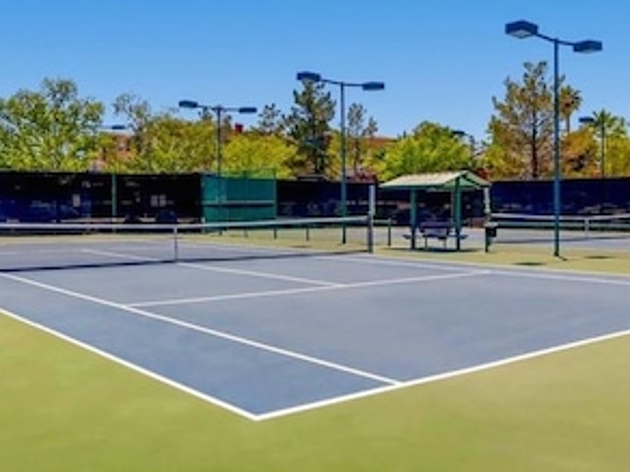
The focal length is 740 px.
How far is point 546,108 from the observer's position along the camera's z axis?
41903 millimetres

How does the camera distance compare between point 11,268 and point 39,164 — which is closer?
point 11,268

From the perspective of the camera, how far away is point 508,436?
4379mm

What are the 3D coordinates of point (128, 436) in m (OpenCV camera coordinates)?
(-1.09, 1.17, 4.50)

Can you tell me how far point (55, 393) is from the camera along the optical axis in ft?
18.1

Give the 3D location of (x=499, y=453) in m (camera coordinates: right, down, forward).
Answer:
(1.02, 1.19, 4.10)

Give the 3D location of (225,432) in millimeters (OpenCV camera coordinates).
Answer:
(-527, 1165, 4541)

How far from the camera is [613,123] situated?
59254 millimetres

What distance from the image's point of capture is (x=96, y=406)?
5156 mm

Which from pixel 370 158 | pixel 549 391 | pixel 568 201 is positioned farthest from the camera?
pixel 370 158

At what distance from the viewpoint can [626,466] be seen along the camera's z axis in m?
3.87

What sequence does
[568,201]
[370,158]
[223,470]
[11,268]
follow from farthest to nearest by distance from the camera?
[370,158]
[568,201]
[11,268]
[223,470]

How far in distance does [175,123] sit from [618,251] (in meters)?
36.5

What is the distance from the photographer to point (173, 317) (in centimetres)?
882

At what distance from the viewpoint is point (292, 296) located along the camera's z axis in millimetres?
10772

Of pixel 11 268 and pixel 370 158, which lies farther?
pixel 370 158

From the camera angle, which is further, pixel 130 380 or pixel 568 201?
pixel 568 201

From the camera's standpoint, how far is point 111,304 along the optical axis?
393 inches

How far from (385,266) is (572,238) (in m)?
11.7

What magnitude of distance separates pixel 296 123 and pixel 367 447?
56.1 m

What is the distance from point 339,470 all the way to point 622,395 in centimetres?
241

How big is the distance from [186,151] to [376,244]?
2957 centimetres

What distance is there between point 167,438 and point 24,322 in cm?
488
